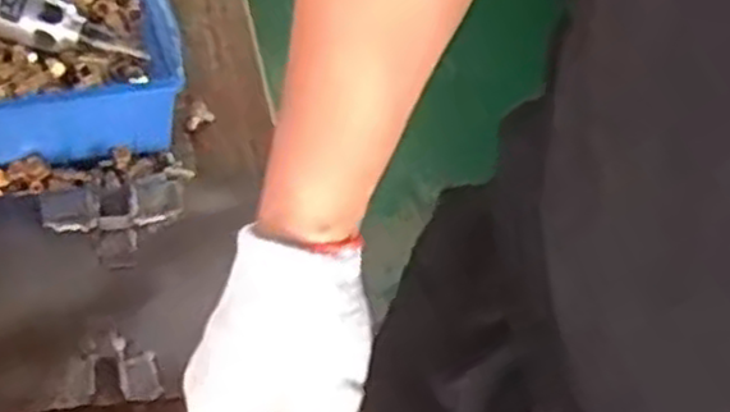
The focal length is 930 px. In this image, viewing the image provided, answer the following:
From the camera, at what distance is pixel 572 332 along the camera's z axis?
40.7cm

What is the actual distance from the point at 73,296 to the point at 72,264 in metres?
0.026

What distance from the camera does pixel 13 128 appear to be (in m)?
0.634

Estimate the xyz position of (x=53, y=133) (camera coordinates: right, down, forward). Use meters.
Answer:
(-0.225, -0.052, 0.654)

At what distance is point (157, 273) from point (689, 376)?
400 mm

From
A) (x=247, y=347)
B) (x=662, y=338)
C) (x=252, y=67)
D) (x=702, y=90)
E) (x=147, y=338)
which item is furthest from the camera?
(x=252, y=67)

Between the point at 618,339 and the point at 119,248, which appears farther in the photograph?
the point at 119,248

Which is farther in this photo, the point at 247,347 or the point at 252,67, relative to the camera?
the point at 252,67

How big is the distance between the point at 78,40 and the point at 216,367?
1.109ft

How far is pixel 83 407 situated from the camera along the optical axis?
1.889ft

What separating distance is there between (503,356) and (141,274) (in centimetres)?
25.5

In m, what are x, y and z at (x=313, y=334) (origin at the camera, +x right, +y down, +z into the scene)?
(-0.023, 0.057, 0.409)

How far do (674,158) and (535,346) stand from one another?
252 mm

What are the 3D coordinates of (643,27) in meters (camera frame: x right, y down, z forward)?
(0.087, -0.056, 0.310)

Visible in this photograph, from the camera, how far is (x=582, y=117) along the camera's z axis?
1.158 ft

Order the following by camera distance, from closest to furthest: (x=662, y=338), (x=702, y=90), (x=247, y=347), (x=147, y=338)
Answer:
(x=702, y=90), (x=662, y=338), (x=247, y=347), (x=147, y=338)

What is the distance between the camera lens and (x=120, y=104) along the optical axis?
0.656 m

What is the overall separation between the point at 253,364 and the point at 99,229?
277 mm

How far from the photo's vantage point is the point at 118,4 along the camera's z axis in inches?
28.17

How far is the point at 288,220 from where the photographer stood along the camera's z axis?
413 millimetres

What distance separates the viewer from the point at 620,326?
0.367 metres

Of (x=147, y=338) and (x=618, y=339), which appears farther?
(x=147, y=338)

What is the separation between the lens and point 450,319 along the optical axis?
2.040 ft
